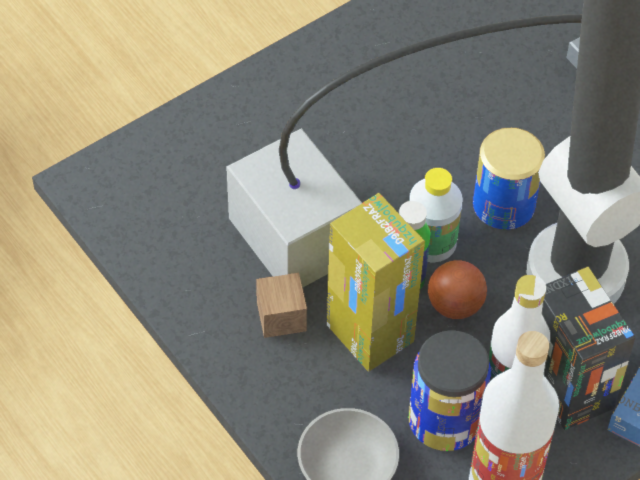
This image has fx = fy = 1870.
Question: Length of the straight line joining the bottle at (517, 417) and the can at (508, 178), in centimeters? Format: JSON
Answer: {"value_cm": 38}

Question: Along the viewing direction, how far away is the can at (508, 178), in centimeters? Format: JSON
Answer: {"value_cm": 212}

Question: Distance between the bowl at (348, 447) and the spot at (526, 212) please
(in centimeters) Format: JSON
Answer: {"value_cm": 36}

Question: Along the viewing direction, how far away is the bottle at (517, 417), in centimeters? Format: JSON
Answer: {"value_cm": 184}

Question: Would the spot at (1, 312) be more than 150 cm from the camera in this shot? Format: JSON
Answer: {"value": true}

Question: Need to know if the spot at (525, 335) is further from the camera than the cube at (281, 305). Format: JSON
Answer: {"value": false}

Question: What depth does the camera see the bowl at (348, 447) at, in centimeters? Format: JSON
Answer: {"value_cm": 204}

